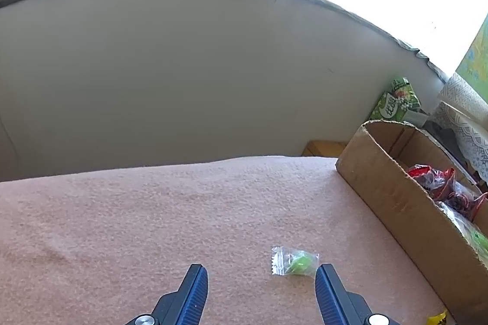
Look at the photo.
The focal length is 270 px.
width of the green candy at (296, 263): 0.7 inches.
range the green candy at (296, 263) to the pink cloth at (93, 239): 5.5 inches.
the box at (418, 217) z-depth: 8.4 inches.
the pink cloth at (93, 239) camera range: 5.9 inches.
